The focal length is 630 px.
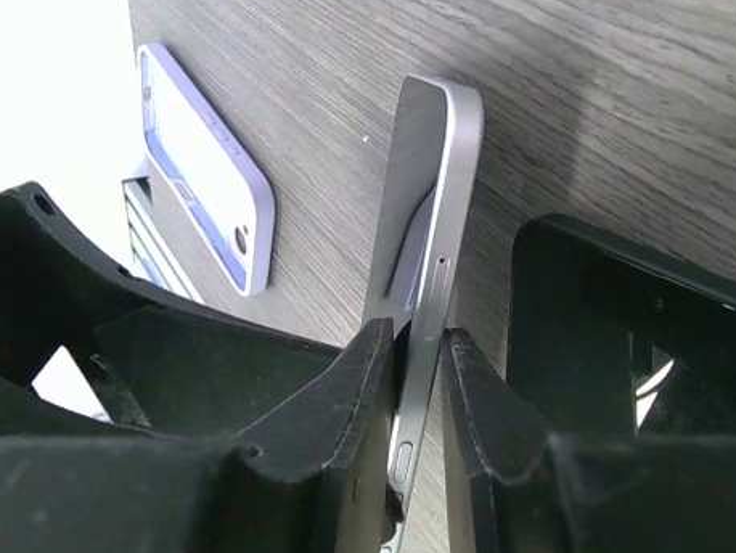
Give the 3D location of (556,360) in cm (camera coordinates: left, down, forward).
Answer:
(-4.8, 2.1, 15.7)

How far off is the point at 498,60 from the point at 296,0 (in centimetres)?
10.6

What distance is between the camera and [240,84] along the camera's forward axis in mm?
296

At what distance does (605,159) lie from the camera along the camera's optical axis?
0.136 m

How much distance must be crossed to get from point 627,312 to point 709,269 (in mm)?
19

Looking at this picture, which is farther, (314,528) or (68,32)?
(68,32)

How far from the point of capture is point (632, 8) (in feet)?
0.392

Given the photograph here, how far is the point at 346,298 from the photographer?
26.8 centimetres

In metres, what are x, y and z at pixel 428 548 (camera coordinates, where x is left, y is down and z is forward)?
(-0.027, 0.118, 0.273)

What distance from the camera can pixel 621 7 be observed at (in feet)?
0.399

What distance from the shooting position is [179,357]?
7.82 inches

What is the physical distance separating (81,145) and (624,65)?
50.2cm

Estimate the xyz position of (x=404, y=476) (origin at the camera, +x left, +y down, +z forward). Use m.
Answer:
(-0.008, 0.044, 0.140)

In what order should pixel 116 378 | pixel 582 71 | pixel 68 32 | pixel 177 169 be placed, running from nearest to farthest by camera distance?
1. pixel 582 71
2. pixel 116 378
3. pixel 177 169
4. pixel 68 32

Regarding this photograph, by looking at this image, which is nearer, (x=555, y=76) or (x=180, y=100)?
(x=555, y=76)

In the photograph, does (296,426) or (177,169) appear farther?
(177,169)

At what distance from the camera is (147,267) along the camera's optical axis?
1.922 feet

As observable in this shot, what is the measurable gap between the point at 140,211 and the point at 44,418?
1.496 feet

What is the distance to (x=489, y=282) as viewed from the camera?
7.23 inches

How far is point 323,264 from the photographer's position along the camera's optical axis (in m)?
0.277

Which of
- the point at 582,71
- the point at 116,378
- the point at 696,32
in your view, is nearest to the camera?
the point at 696,32

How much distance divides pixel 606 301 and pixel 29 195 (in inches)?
6.49

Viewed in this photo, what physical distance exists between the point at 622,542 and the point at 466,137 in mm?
101
